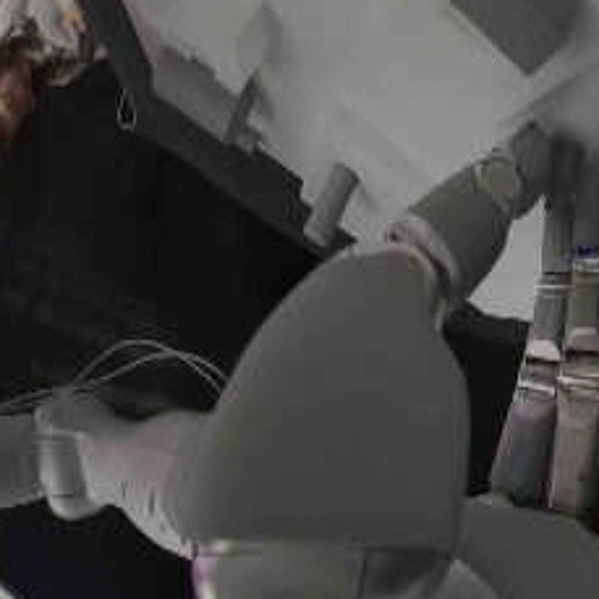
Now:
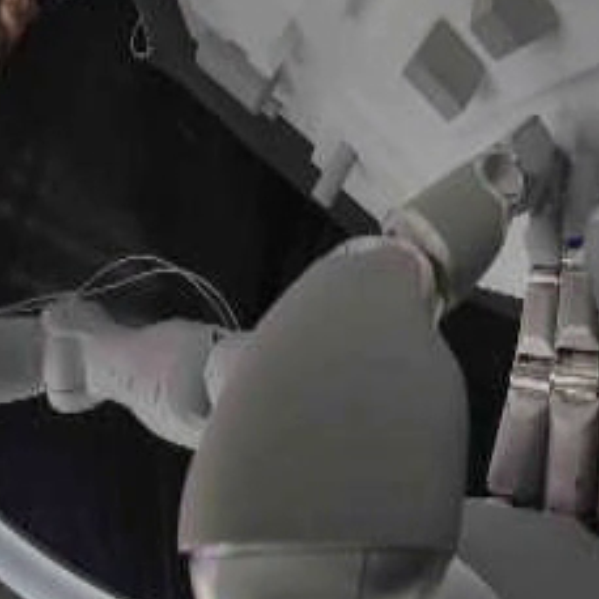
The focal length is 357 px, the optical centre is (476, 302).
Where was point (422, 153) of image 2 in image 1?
[445, 150]
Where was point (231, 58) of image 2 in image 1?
[196, 81]
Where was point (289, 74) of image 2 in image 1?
[266, 90]
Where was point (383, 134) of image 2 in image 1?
[389, 137]
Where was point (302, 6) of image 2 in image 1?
out of view
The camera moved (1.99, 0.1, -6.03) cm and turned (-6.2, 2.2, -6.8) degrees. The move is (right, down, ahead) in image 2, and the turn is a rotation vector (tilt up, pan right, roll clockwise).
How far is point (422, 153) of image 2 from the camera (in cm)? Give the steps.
Same point in image 1: (445, 150)
Lens distortion: too large to triangulate
Depth ≈ 19.8 cm
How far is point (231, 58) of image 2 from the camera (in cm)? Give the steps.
Same point in image 1: (196, 81)
Lens distortion: too large to triangulate
Depth ≈ 19.0 cm
